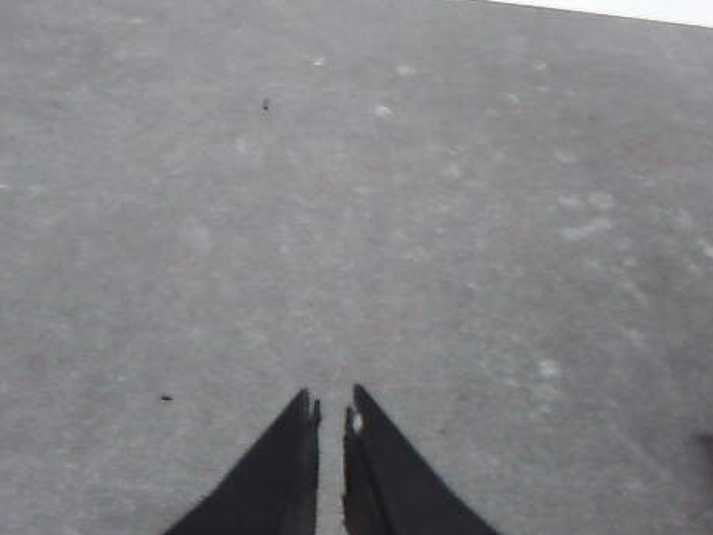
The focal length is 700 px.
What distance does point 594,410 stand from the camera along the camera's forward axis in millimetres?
283

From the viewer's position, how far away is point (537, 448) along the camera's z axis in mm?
264

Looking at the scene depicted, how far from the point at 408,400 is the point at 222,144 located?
0.21 meters

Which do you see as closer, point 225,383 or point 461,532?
point 461,532

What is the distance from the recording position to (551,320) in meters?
0.32

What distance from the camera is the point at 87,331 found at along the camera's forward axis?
0.915 ft

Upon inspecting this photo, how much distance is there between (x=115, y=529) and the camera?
0.22 m

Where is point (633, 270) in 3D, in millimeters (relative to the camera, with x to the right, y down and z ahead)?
(139, 1, 361)

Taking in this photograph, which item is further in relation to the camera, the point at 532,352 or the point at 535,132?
the point at 535,132

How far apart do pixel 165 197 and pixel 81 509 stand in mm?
179

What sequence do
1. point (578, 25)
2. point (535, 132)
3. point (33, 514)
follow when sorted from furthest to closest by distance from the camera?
point (578, 25) > point (535, 132) > point (33, 514)

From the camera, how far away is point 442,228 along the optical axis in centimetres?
37.0

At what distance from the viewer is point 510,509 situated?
24.2cm

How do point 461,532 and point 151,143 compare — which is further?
point 151,143

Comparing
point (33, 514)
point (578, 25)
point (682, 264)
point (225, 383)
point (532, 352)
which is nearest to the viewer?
point (33, 514)

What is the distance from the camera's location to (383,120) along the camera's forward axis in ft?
1.51

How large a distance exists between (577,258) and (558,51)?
0.31m

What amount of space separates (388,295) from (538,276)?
0.08 meters

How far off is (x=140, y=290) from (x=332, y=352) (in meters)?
0.09

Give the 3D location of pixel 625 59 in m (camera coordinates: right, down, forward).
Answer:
(0.230, -0.178, 0.609)

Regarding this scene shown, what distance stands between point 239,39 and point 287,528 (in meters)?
0.51

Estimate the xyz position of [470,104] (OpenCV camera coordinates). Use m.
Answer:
(0.081, -0.115, 0.498)

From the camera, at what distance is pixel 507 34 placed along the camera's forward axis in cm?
62.4
